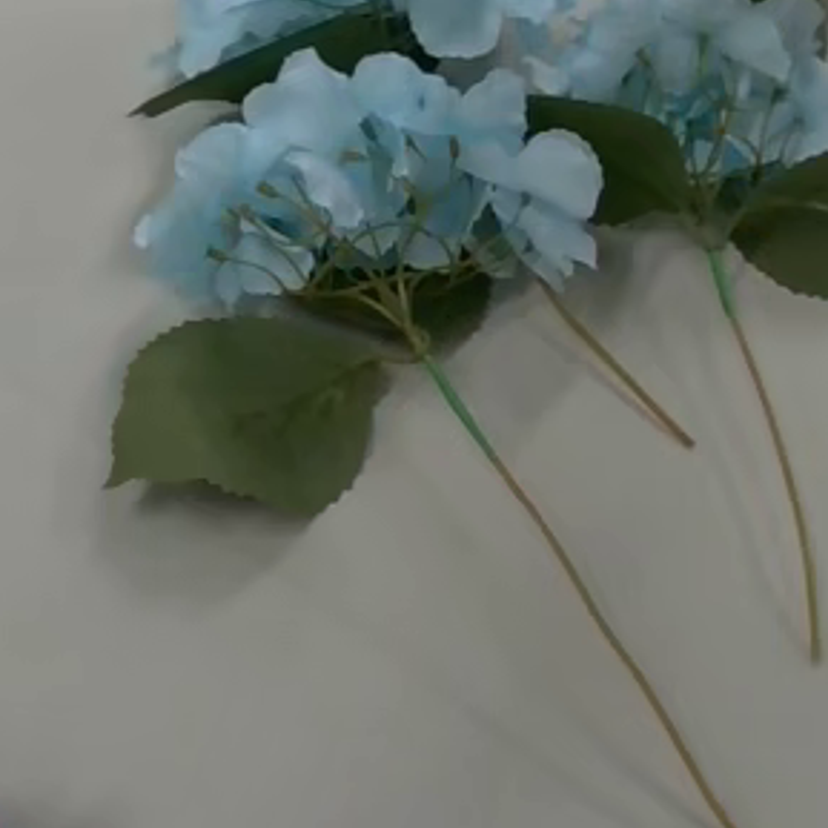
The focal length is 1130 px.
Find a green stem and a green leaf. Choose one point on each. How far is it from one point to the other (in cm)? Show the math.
Green stem: at (660, 416), depth ≈ 45.9 cm
Green leaf: at (282, 416), depth ≈ 40.7 cm
Offset in the image plane ≈ 14.5 cm
Depth offset = 45.9 − 40.7 = 5.2 cm
Straight-line distance = √(offset in the image plane² + depth offset²) = √(14.5² + 5.2²) = 15.4 cm
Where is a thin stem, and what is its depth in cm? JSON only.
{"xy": [439, 379], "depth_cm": 43.8}
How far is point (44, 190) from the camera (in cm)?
45.1
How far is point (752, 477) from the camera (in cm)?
45.3
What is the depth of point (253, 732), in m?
0.350
